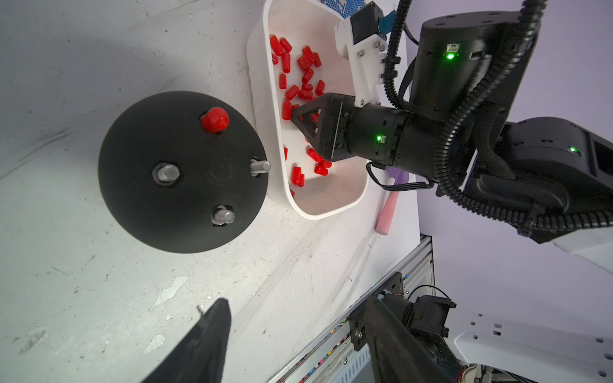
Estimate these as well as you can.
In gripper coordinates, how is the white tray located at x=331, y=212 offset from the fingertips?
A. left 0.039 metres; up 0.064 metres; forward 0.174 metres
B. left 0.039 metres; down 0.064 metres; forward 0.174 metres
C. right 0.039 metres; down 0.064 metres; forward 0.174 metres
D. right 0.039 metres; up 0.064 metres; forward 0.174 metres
C
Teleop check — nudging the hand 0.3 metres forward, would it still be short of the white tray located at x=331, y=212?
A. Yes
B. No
B
